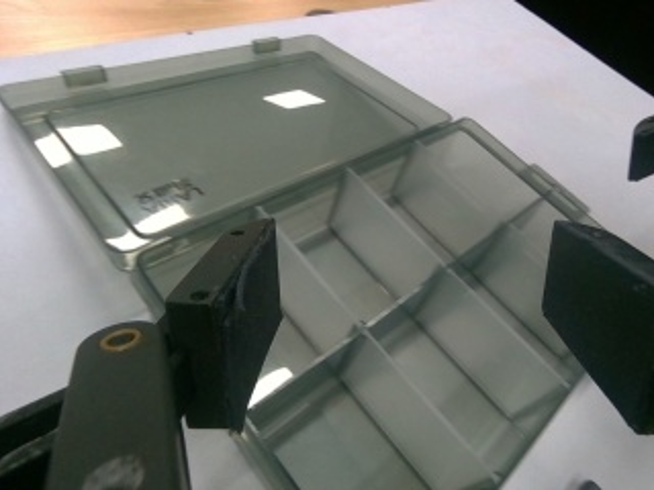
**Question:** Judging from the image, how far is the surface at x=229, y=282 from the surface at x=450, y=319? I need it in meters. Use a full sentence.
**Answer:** distance from the surface at x=229, y=282 to the surface at x=450, y=319 is roughly 0.142m

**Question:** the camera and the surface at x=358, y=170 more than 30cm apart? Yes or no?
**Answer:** No.

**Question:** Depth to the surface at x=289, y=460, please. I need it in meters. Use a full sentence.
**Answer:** The z-distance from the camera to the surface at x=289, y=460 is 0.162m.

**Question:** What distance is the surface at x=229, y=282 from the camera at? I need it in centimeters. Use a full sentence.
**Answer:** Along the camera's viewing axis, the surface at x=229, y=282 is 6.6cm out.

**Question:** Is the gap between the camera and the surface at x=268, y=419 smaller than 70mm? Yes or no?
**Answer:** No.

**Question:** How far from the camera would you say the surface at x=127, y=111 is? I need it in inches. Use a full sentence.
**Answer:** From the lens, the surface at x=127, y=111 is about 10.0in away.

